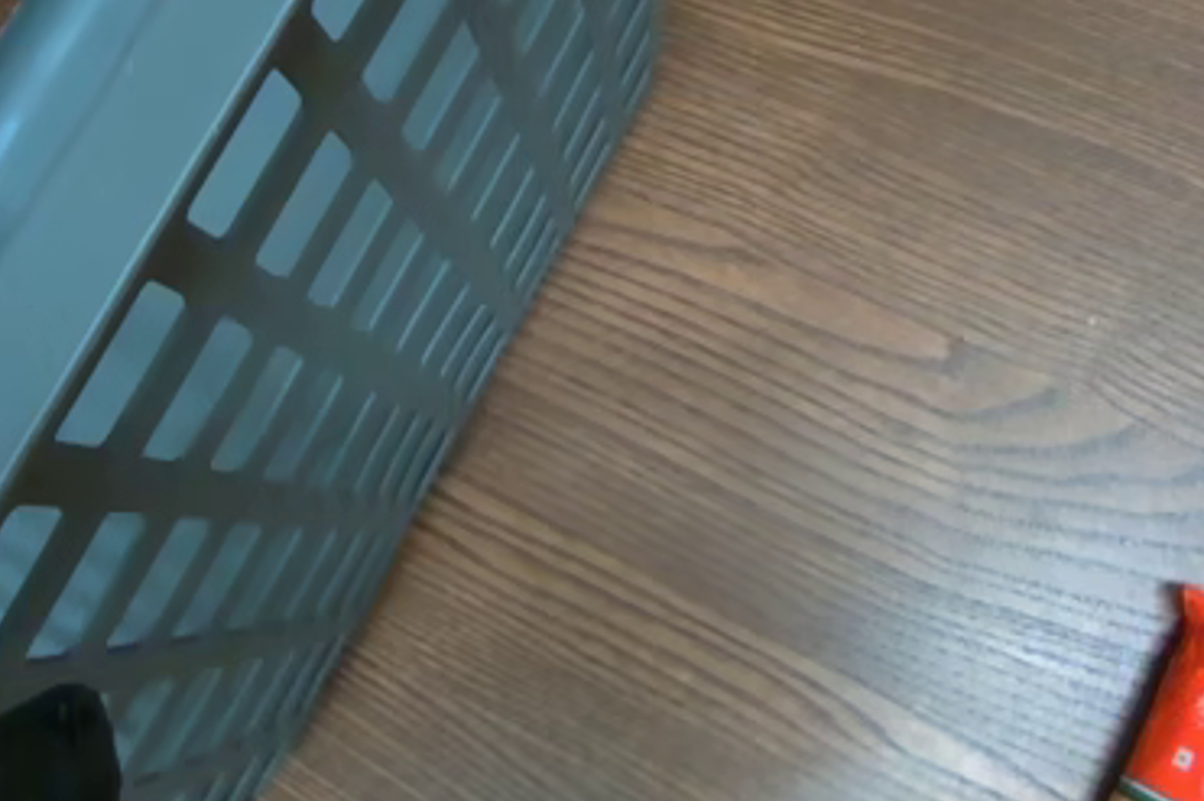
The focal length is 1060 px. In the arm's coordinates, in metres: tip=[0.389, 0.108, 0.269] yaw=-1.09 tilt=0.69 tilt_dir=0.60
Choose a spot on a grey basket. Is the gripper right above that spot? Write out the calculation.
Grey basket: at (121, 105)
Where the gripper would land: (729, 653)
Offset right in the image ≈ -0.072 m
Offset up in the image ≈ 0.076 m
Image right, in the arm's axes = (cos(yaw), sin(yaw)) = (cos(-1.09), sin(-1.09)) = (0.462, -0.887)
Image up, in the arm's axes = (-sin(yaw), cos(yaw)) = (0.887, 0.462)
Move = offset right · image right + offset up · image up = -0.072 · (0.462, -0.887) + 0.076 · (0.887, 0.462) = (0.034, 0.099) m
Target = tip + move = (0.389, 0.108) + (0.034, 0.099) = (0.423, 0.207) m
Distance to move = √(0.034² + 0.099²) = 0.105 m
Lined up (within 0.02 m)? 0.105 ≥ 0.02, so no
